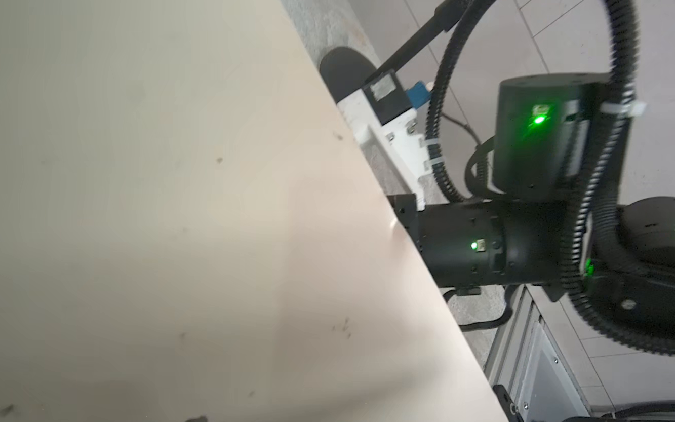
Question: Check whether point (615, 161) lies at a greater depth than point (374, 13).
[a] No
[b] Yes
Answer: a

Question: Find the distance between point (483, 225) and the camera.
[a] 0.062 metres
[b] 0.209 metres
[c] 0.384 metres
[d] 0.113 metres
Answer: b

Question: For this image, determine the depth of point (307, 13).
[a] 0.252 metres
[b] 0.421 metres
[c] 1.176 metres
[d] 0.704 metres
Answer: b

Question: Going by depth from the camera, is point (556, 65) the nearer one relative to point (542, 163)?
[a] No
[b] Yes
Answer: a

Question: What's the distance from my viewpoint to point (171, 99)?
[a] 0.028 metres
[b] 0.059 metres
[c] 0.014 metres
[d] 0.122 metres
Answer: d

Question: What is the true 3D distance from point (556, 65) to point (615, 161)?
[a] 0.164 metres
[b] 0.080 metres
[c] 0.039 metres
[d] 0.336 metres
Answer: d

